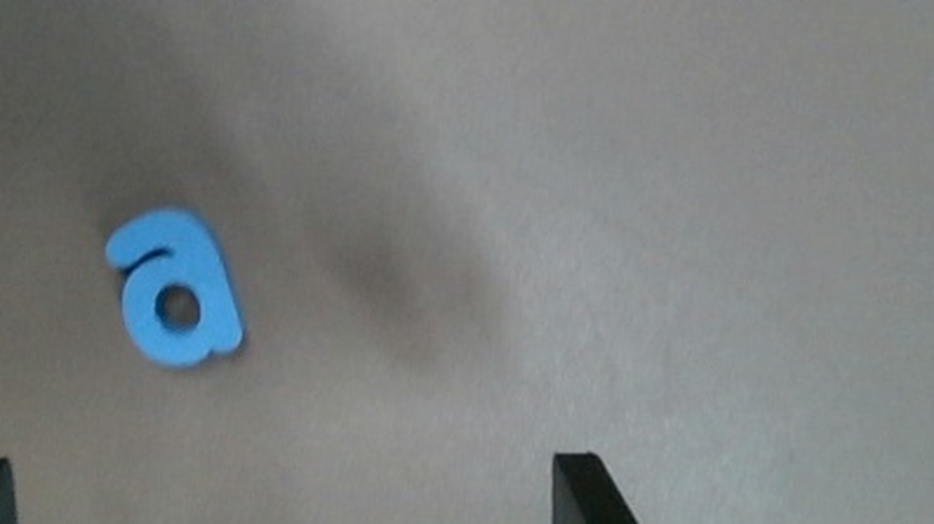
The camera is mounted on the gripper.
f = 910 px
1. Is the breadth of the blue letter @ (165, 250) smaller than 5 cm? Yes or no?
yes
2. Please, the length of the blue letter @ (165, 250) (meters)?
about 0.034 m
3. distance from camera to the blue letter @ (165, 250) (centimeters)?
about 19.6 cm
